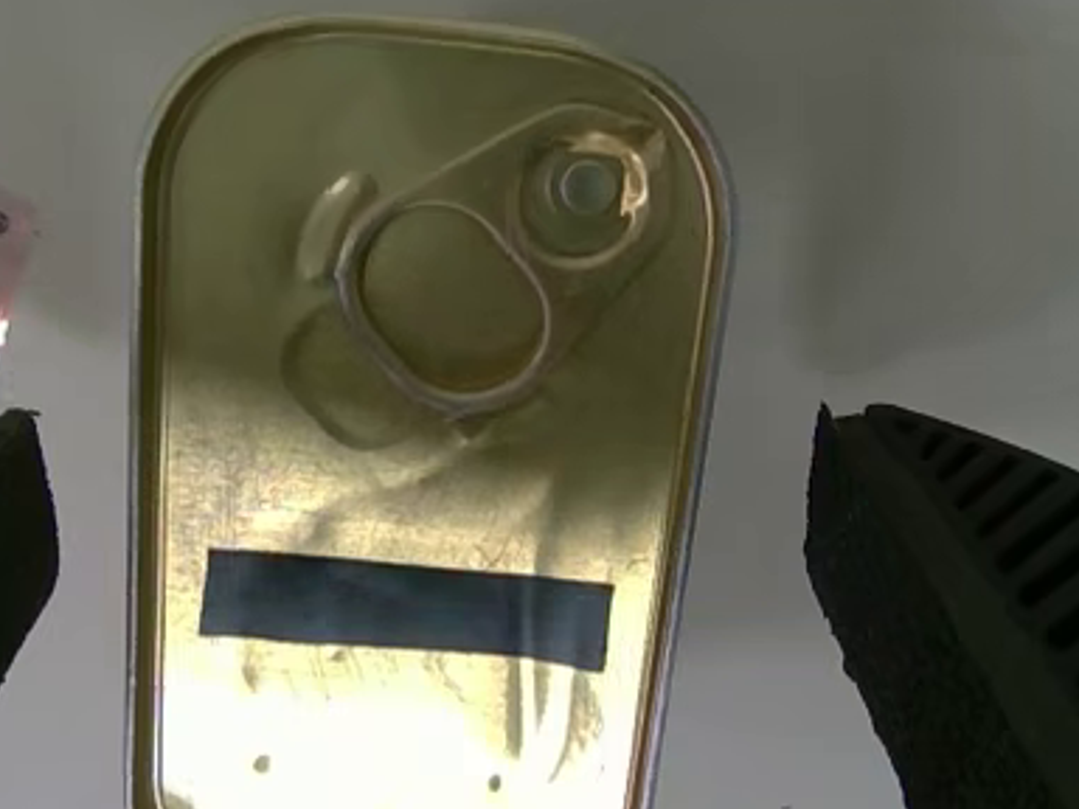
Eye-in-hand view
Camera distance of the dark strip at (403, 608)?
0.115 meters or so.
